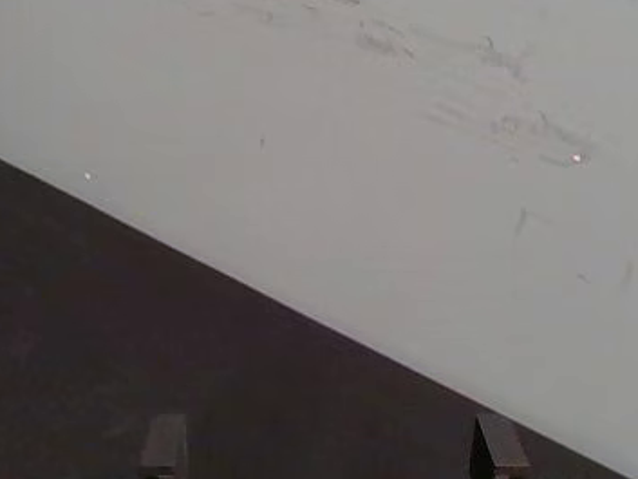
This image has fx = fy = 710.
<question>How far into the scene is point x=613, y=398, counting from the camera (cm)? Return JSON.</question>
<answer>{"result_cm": 41.6}</answer>
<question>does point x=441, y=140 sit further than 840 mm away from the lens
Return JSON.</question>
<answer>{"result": false}</answer>
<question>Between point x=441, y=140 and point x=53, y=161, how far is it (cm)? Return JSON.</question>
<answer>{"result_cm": 25.3}</answer>
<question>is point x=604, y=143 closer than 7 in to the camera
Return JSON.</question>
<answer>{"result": false}</answer>
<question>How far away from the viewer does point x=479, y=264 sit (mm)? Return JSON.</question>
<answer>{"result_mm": 411}</answer>
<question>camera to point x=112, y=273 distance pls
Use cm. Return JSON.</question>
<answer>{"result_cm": 40.3}</answer>
